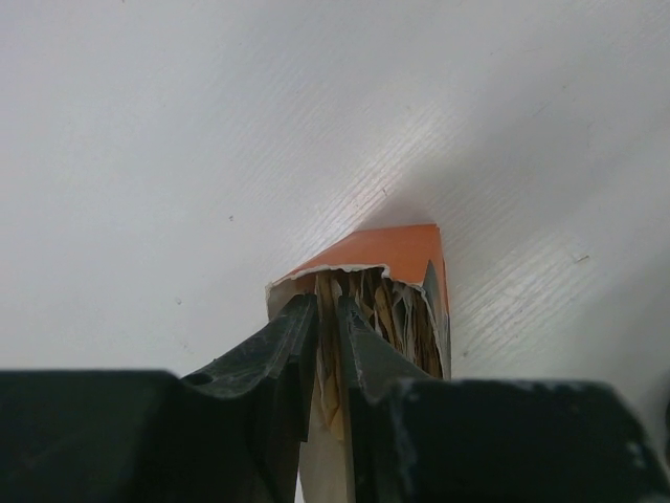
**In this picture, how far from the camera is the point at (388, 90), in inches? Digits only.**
9.5

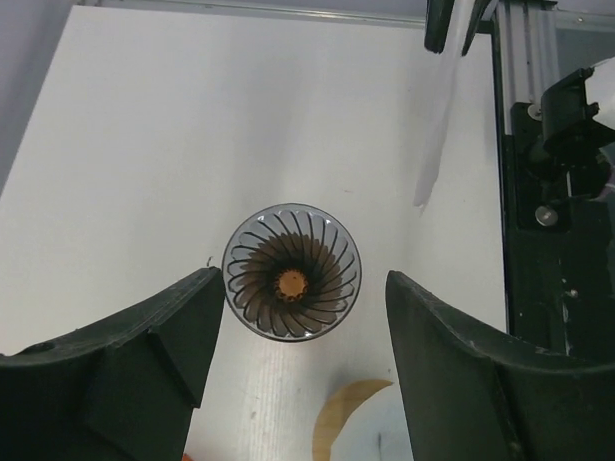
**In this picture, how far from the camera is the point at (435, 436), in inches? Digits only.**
3.4

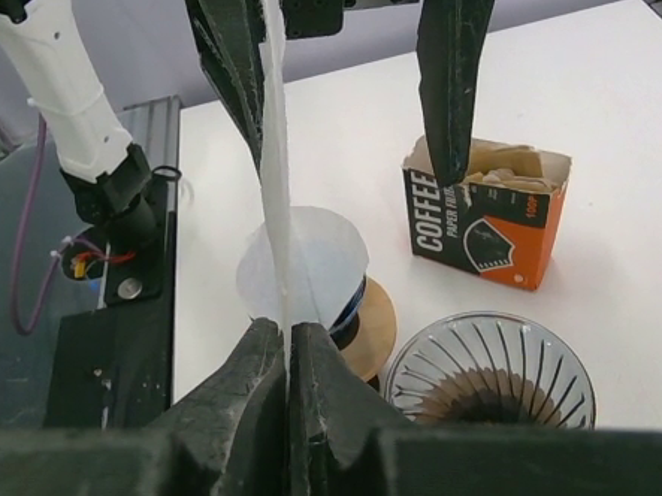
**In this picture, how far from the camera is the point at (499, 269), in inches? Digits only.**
23.1

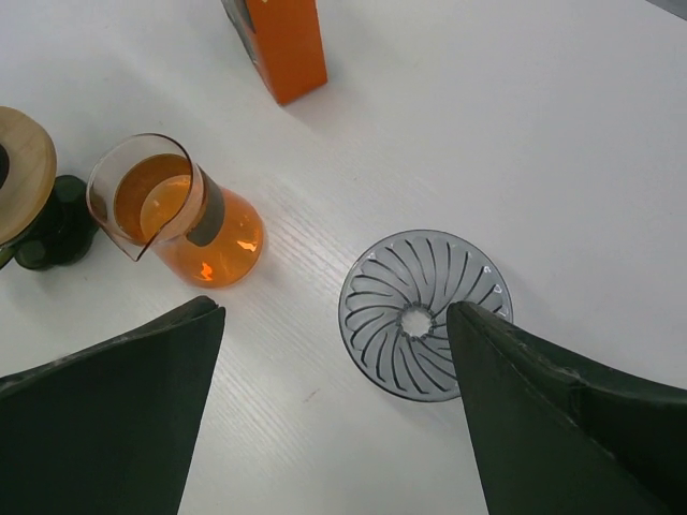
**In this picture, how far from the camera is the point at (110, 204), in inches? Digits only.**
10.9

